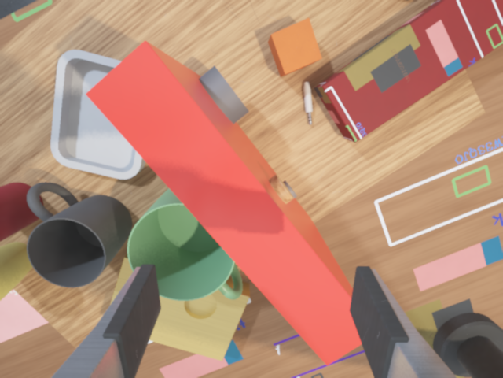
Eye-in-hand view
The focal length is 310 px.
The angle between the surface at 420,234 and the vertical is 90 deg.
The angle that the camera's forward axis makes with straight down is 16 deg.
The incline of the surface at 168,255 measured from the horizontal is 89 deg.
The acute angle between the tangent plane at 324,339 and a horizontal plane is 0 deg.
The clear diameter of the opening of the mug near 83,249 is 7 cm.
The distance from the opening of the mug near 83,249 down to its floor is 8 cm.
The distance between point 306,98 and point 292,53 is 5 cm.
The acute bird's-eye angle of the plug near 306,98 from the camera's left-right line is 81 deg.
